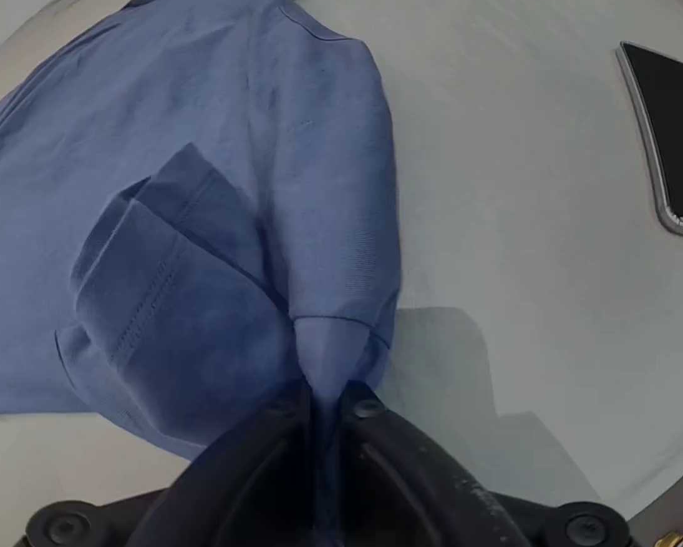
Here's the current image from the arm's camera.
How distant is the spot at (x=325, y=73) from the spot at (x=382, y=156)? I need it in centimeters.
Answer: 6.4 cm.
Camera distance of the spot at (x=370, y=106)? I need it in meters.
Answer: 0.161 m.
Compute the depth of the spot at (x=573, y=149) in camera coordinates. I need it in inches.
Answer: 5.8 in.
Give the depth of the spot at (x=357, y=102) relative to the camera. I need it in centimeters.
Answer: 16.2 cm.
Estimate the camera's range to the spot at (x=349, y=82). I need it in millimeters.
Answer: 168 mm.
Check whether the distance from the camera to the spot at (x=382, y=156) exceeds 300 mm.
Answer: Nope.
